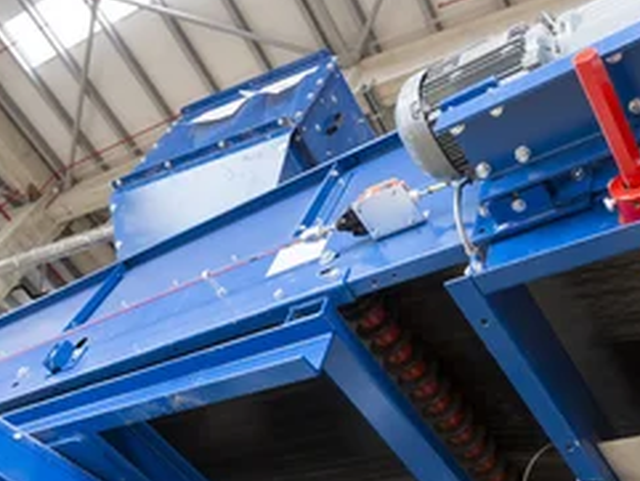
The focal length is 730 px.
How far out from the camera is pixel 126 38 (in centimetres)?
931

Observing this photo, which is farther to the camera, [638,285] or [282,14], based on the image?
[282,14]

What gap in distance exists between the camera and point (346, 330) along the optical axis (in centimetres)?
205

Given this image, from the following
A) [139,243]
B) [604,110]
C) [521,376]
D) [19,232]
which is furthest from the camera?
[19,232]

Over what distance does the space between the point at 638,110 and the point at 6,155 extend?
10150mm

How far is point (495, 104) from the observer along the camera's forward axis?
1.62 m

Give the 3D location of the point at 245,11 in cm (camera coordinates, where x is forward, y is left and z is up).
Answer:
(861, 82, 251)

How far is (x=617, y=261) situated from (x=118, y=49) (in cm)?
859

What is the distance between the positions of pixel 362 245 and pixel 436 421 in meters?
0.62

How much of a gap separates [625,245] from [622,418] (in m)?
0.73

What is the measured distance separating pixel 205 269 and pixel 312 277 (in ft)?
2.75

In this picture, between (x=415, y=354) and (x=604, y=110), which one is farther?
(x=415, y=354)

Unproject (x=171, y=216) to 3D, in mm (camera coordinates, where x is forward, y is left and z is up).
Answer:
(3743, 742, 102)

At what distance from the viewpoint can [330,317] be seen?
6.63ft

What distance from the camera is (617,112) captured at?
148cm

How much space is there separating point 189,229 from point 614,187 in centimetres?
208

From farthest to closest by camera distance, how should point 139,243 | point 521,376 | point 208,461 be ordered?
point 139,243 > point 208,461 > point 521,376

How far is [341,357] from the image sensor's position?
6.54ft

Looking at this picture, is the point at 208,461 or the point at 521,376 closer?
the point at 521,376

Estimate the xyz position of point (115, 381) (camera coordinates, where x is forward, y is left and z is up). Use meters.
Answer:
(2.52, 0.71, -0.50)

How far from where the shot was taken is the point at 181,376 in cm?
231

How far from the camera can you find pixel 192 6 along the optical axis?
8.75 meters

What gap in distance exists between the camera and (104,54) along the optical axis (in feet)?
31.2
